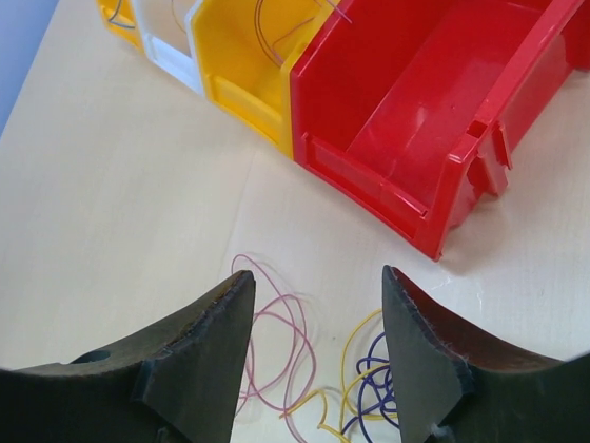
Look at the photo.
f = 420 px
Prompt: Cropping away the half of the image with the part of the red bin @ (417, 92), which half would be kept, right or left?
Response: left

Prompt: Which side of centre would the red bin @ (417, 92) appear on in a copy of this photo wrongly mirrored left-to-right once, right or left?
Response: left

